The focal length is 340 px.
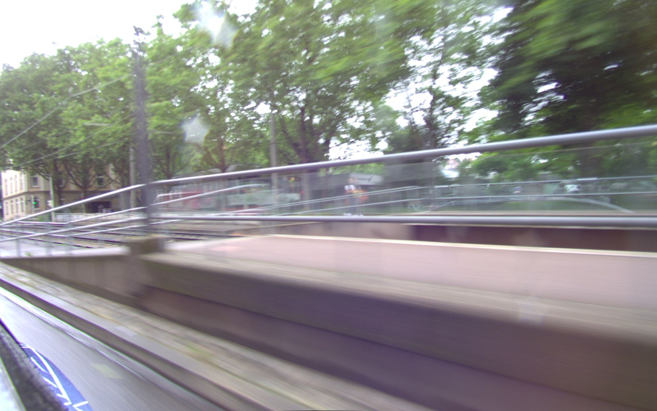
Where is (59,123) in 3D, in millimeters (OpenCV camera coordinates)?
(-30401, -9038, 39381)

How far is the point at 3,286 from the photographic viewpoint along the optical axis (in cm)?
690

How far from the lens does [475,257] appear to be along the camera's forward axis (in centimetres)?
368

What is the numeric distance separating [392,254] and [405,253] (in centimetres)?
16

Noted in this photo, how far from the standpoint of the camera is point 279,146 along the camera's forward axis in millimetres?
28943

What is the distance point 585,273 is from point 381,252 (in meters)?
2.04

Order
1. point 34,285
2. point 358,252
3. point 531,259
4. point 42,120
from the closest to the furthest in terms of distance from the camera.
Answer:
point 531,259 < point 358,252 < point 34,285 < point 42,120

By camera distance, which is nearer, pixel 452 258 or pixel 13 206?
pixel 452 258

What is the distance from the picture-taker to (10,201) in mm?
63104

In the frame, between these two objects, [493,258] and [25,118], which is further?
[25,118]

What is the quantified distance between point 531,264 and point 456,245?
8110 millimetres

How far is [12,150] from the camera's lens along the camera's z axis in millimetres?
44415

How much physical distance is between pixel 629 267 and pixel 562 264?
48 centimetres

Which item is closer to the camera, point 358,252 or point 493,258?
point 493,258

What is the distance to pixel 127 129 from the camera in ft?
97.0

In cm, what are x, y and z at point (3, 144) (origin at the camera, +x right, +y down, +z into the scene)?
(-3693, -679, 3949)

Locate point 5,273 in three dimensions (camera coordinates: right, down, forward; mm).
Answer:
(-7715, 1622, 8283)

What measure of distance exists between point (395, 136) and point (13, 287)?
75.6ft

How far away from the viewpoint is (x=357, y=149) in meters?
41.0

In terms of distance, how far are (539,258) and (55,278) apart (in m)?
7.69

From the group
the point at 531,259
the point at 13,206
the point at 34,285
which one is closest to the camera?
the point at 531,259

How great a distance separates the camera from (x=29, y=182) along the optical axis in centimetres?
5829

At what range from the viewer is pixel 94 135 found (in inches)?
1126
